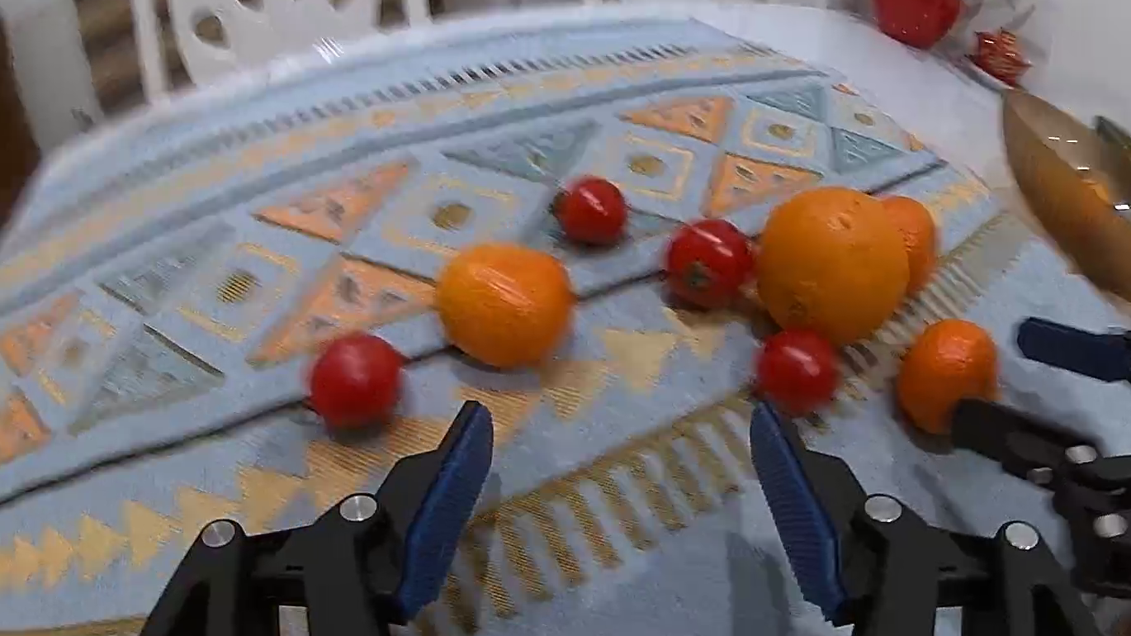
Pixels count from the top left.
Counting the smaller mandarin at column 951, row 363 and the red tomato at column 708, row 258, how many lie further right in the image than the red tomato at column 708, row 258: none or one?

one

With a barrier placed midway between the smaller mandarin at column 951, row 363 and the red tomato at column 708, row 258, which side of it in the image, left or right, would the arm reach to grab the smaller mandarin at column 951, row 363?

right

